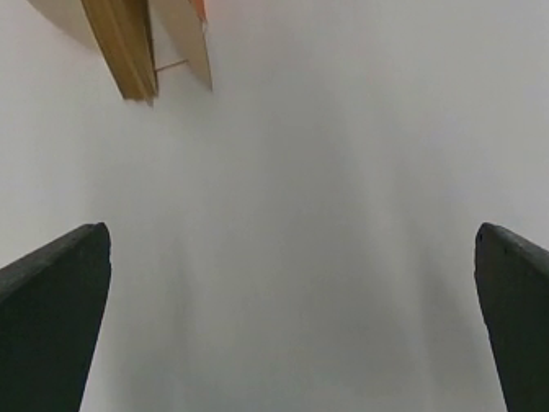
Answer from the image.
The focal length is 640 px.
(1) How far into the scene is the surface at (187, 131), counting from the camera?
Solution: roughly 0.273 metres
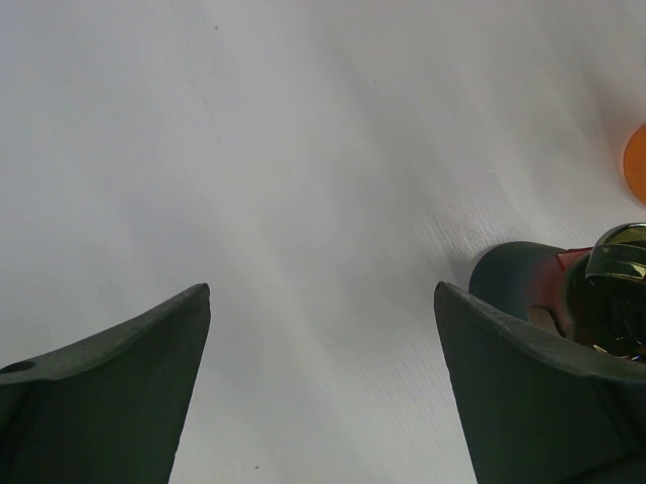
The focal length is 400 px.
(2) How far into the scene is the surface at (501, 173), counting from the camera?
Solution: roughly 0.350 metres
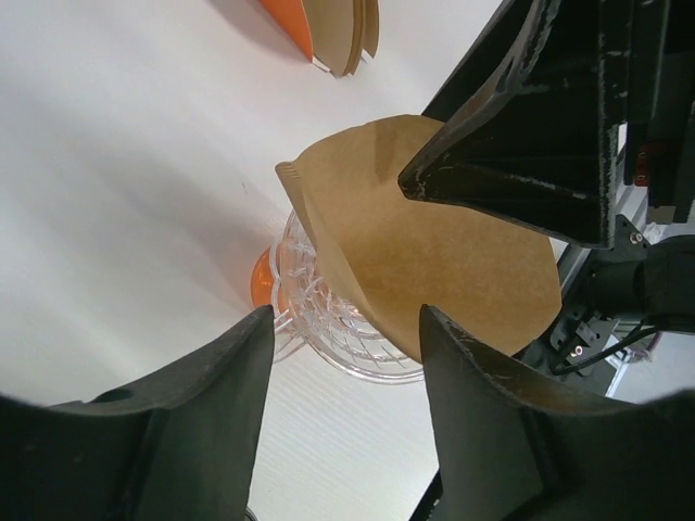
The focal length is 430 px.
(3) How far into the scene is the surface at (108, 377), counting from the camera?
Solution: roughly 0.327 metres
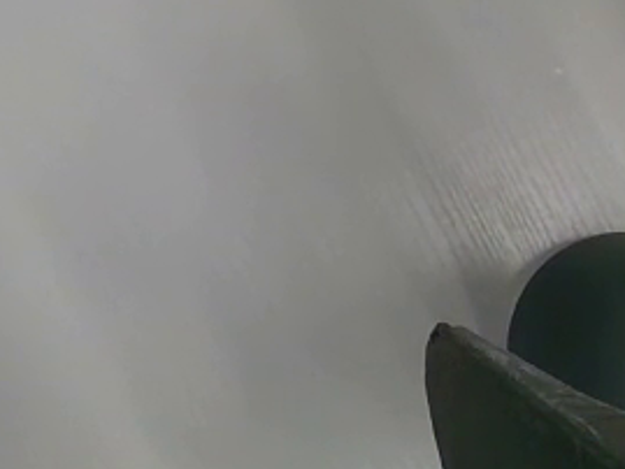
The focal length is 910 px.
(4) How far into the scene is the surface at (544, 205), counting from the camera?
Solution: roughly 0.363 metres
